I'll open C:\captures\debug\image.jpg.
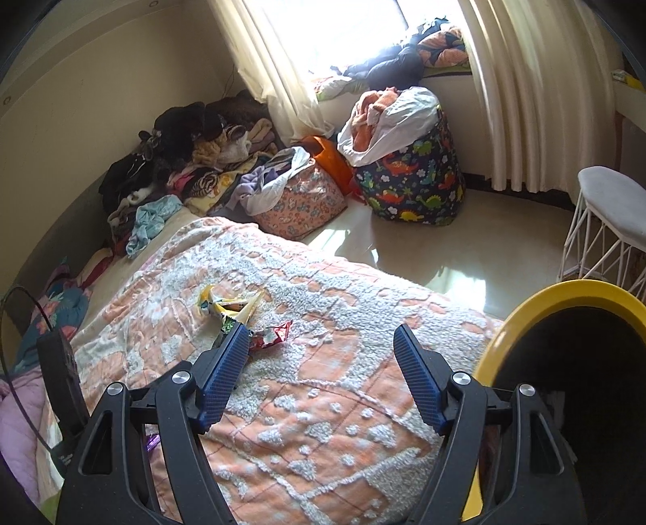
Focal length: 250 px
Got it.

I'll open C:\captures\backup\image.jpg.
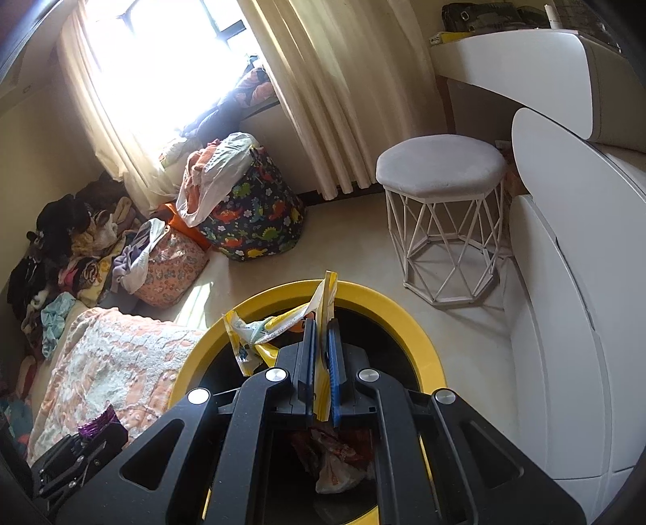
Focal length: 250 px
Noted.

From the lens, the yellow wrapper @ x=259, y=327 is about 15.6 cm away.
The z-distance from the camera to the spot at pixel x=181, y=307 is 128.8 cm.
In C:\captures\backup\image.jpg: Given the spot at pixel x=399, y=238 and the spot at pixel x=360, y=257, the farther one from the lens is the spot at pixel x=360, y=257.
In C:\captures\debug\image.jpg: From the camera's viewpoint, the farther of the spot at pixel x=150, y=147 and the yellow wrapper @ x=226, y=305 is the spot at pixel x=150, y=147.
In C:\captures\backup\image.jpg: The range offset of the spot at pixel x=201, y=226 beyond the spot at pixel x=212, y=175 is 20.2 cm.
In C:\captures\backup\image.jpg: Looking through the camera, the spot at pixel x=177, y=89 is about 141.5 cm away.
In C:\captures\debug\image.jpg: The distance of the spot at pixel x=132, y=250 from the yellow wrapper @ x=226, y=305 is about 109.4 cm.
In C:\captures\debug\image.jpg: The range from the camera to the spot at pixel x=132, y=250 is 100.9 cm.
